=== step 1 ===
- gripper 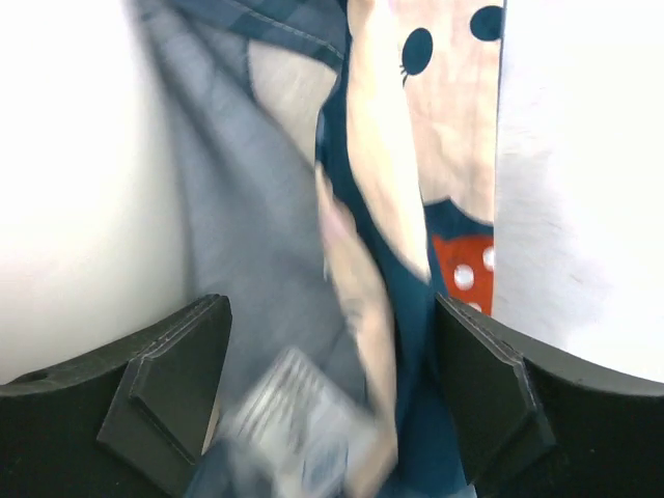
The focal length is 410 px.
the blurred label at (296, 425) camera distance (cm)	13
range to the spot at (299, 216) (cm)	15
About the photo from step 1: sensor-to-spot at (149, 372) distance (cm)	9
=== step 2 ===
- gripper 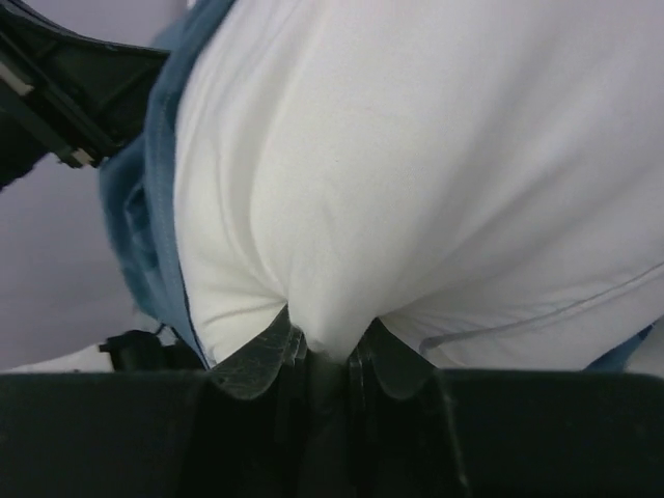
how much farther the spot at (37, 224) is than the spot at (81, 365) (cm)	17
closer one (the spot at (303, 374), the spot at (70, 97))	spot at (303, 374)
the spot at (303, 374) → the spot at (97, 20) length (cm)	77
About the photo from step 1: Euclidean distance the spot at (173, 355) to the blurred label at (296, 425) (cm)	5
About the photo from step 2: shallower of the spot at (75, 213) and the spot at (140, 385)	spot at (140, 385)
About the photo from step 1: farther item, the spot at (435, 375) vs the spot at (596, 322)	spot at (596, 322)
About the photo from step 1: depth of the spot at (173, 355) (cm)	10
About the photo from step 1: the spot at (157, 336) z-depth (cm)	10
